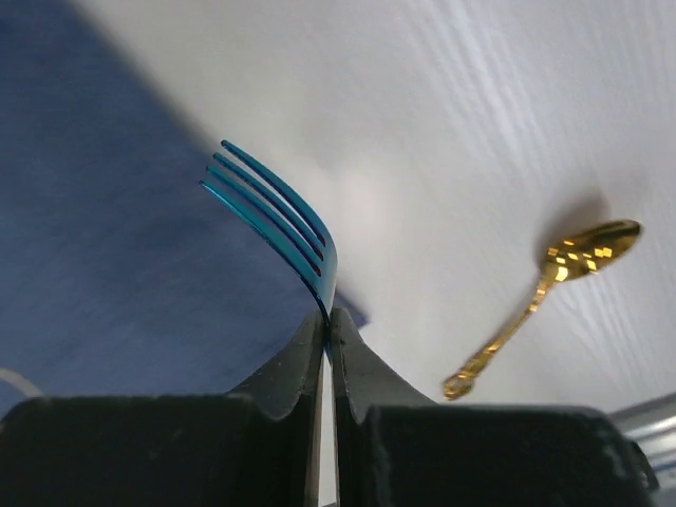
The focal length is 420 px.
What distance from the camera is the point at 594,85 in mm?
165

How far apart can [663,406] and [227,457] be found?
1.215 feet

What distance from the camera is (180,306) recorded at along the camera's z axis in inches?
8.97

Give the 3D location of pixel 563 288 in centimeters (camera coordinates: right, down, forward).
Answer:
(12.6, 1.8, 22.9)

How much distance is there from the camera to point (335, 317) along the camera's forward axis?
0.128 meters

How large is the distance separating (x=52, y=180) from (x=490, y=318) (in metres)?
0.236

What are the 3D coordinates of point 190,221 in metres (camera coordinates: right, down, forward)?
(-0.070, -0.017, 0.197)

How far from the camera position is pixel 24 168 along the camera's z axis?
0.593 feet

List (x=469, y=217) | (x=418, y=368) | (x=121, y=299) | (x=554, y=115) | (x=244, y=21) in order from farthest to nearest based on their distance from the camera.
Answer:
(x=418, y=368) > (x=121, y=299) > (x=469, y=217) > (x=554, y=115) > (x=244, y=21)

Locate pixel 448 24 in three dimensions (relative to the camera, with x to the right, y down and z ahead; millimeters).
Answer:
(41, -86, 152)

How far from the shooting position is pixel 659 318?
0.799 feet

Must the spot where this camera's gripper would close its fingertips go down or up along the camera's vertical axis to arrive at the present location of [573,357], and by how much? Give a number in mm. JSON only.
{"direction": "down", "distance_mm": 44}

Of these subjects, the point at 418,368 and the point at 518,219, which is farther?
the point at 418,368

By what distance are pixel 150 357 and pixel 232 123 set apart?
6.28 inches

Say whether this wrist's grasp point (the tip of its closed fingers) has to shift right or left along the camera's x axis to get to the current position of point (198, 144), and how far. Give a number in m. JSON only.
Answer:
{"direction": "left", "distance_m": 0.056}

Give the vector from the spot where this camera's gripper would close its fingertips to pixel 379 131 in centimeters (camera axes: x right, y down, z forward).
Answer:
(2.1, -7.3, 2.6)

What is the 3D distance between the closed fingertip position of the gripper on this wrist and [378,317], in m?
0.096

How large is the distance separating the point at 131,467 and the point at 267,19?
15.8cm

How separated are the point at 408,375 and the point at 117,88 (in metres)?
0.225

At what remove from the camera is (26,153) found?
17.7 cm

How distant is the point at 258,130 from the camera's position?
0.572 ft

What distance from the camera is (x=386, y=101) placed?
0.551ft

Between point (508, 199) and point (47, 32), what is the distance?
0.201m

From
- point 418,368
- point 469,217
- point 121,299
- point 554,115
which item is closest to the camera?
point 554,115

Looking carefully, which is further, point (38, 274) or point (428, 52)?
point (38, 274)

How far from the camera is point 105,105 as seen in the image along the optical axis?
0.166 metres

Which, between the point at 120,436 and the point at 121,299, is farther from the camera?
the point at 121,299
